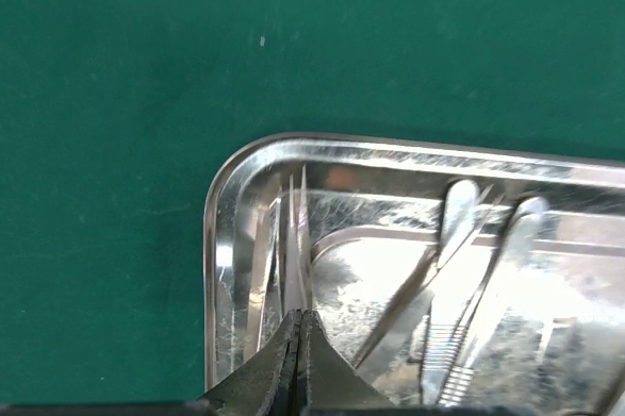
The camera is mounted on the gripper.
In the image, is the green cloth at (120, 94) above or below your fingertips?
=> Above
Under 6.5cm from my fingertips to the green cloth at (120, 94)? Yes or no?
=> No
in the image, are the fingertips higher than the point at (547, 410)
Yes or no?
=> Yes
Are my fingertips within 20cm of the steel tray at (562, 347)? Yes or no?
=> Yes
